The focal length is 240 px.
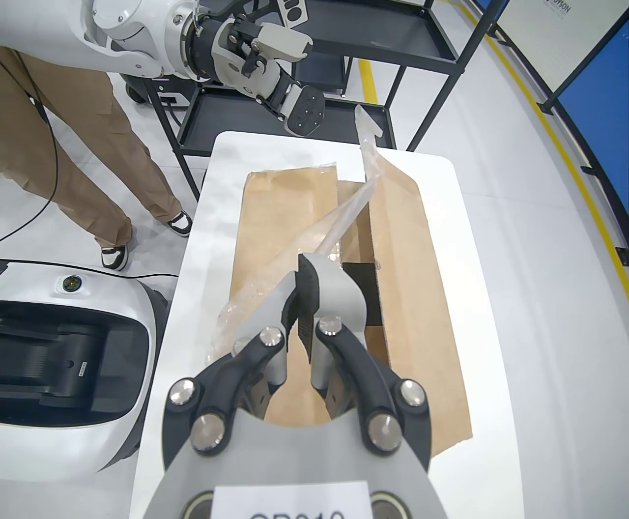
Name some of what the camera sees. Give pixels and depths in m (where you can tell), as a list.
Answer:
- white label (289, 502): 0.049 m
- clear tape strip (344, 216)

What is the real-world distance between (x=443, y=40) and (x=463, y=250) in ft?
1.87

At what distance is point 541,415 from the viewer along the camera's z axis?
0.96 m

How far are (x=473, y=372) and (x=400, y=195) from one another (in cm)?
33.7

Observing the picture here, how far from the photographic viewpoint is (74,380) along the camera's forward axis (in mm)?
570

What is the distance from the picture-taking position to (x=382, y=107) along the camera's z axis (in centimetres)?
89.5

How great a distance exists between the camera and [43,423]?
481mm

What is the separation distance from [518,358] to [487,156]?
1233mm

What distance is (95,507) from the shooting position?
0.71m

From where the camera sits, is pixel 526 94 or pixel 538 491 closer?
pixel 538 491

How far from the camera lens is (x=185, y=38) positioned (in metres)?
0.24

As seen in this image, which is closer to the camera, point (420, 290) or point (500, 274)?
point (420, 290)

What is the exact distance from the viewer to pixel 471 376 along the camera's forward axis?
0.40 meters

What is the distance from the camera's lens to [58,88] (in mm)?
467

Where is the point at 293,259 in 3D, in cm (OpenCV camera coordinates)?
(-1.2, 0.2, 25.3)

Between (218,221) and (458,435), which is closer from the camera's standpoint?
(458,435)

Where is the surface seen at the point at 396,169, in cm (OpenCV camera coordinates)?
(13.2, -12.7, 33.3)

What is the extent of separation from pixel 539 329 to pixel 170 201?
70.93 inches
